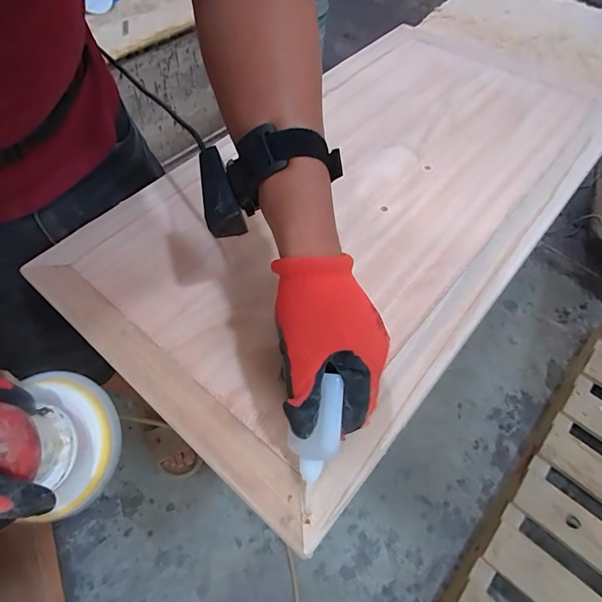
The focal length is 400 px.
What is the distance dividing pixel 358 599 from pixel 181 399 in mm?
822

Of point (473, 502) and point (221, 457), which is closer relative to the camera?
point (221, 457)

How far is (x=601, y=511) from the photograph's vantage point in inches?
37.20

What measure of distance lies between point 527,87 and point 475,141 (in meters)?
0.16

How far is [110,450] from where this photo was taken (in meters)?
0.33

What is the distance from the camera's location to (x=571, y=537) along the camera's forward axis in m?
0.89

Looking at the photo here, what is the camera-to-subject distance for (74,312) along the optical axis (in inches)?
15.07

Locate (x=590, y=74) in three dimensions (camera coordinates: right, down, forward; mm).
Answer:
(472, -370, 690)

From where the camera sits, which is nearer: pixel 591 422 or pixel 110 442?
pixel 110 442

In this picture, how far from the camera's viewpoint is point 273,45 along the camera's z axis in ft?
0.94

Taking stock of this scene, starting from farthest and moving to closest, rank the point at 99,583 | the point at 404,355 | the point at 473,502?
the point at 473,502, the point at 99,583, the point at 404,355

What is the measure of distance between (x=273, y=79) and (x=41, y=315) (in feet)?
1.40

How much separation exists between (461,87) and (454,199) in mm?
255

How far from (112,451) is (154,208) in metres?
0.28

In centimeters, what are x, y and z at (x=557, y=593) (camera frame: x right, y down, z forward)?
(50.6, 58.1, 80.3)

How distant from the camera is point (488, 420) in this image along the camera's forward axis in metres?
1.12

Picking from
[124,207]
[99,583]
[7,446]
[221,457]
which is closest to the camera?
[7,446]

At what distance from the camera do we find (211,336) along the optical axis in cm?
37.1

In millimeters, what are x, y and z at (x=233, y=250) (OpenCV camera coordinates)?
(-75, -54, 437)

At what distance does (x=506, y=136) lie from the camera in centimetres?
56.6

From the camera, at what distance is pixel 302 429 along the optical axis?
28.3 centimetres

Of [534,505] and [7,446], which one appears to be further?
[534,505]

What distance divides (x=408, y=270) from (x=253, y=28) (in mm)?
257
